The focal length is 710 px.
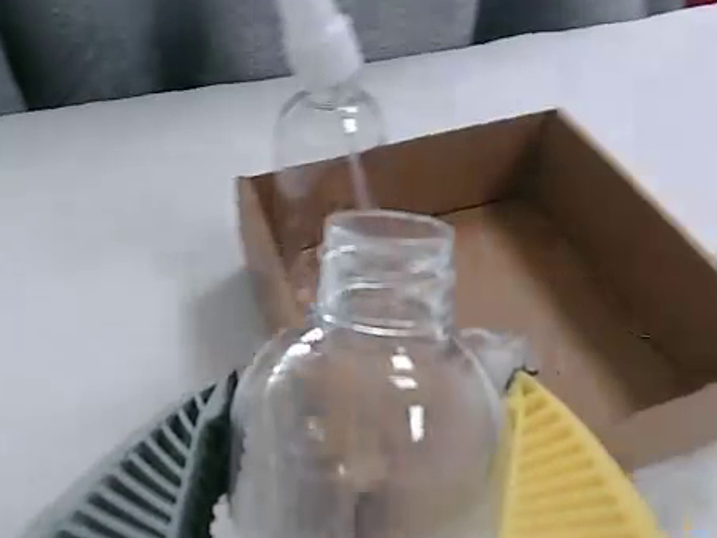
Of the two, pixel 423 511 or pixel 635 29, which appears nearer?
pixel 423 511

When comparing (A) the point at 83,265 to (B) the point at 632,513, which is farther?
(A) the point at 83,265

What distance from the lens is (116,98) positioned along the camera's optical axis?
52.6 centimetres

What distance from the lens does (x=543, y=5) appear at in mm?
576

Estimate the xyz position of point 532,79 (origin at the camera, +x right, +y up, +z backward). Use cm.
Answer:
(12.2, 13.3, -51.8)

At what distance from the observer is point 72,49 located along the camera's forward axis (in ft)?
1.627

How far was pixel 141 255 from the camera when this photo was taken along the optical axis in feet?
1.252

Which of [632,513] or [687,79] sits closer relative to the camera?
[632,513]

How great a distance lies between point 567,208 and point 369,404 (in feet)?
1.024

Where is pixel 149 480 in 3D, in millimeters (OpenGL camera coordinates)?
(-29, -30, -98)

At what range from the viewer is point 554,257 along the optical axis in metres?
0.392

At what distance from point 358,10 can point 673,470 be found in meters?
0.362

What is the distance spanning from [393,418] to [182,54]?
1.531 feet

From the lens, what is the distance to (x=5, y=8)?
1.580 ft

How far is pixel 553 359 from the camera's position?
34.4 centimetres

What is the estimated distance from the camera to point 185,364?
0.331 meters

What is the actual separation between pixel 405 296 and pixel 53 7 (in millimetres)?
459

